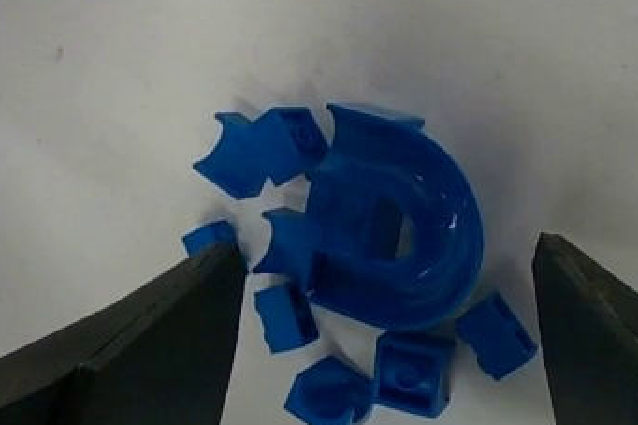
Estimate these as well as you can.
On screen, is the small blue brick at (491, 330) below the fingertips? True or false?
true
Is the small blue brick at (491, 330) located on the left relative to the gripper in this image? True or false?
false
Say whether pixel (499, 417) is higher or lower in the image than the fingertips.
lower
